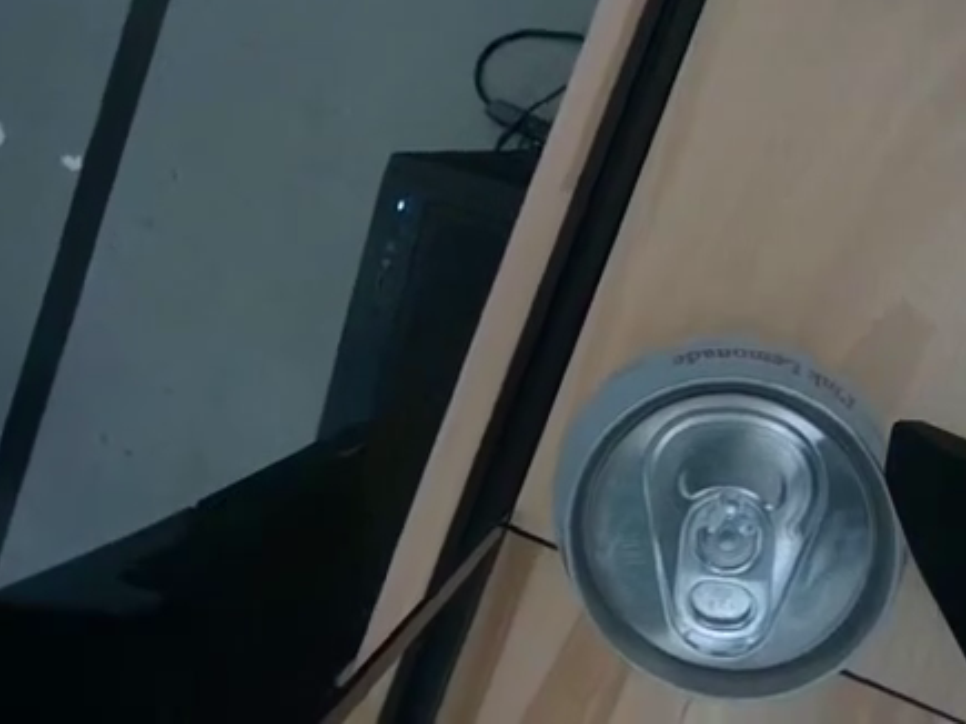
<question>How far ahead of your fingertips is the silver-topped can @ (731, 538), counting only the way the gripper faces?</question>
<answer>0.5 cm</answer>
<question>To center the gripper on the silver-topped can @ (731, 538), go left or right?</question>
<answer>Right</answer>
